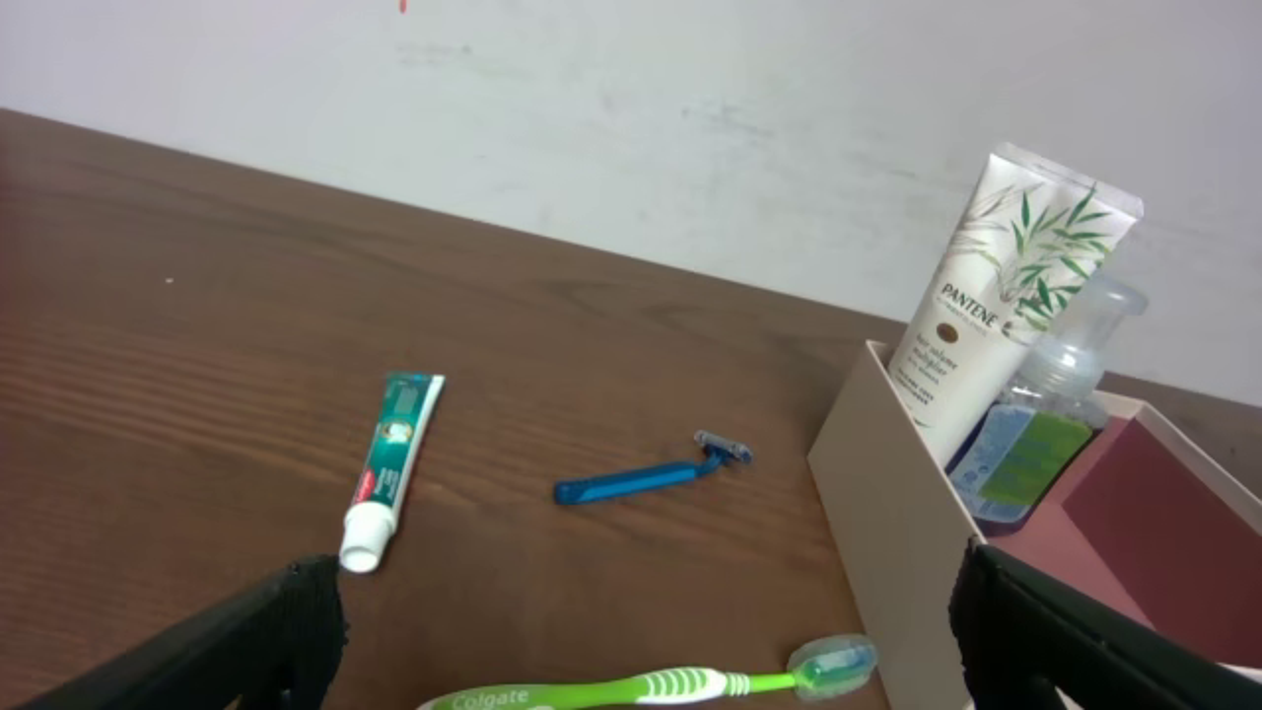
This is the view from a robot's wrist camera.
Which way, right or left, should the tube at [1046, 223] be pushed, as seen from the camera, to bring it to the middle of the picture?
left
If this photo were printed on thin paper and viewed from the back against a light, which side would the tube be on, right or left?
left
